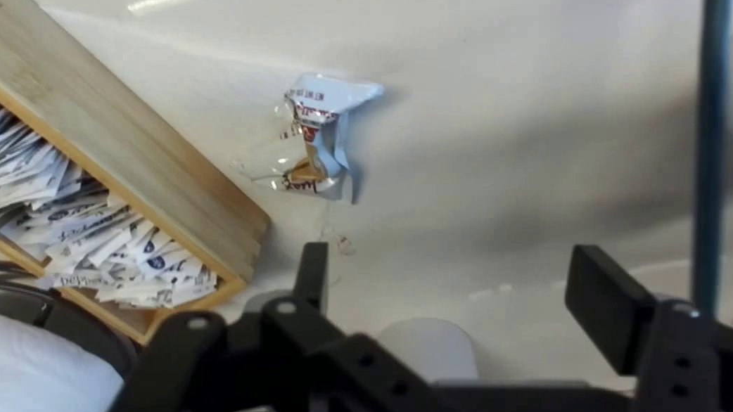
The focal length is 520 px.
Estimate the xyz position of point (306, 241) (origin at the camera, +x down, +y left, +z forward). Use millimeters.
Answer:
(23, 39, 334)

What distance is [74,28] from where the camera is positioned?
0.255 metres

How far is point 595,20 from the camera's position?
0.806 ft

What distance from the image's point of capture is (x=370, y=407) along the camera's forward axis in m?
0.082

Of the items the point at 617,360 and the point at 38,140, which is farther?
the point at 38,140

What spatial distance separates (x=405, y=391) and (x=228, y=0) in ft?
0.714

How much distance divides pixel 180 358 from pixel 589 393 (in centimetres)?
7.6

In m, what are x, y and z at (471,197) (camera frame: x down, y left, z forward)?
(-0.005, -0.062, 0.309)

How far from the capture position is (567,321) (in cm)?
37.1

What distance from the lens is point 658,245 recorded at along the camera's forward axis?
0.327 meters

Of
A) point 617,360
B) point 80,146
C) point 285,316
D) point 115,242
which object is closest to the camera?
point 285,316

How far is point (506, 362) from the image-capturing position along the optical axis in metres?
0.401

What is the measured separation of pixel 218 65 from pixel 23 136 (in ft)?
0.311

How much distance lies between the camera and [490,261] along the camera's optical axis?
0.340 m

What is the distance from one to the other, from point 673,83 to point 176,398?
0.893 feet

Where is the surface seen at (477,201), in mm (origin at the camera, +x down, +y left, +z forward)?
(-3, -66, 311)

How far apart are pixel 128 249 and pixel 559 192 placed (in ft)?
0.785

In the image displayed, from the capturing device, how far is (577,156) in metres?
0.290

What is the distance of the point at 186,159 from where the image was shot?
11.12 inches

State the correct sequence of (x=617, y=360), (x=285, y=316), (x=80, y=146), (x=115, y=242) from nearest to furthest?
1. (x=285, y=316)
2. (x=617, y=360)
3. (x=80, y=146)
4. (x=115, y=242)

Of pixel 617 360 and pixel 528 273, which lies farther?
pixel 528 273

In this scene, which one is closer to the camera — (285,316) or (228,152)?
(285,316)

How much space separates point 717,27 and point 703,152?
0.041 metres
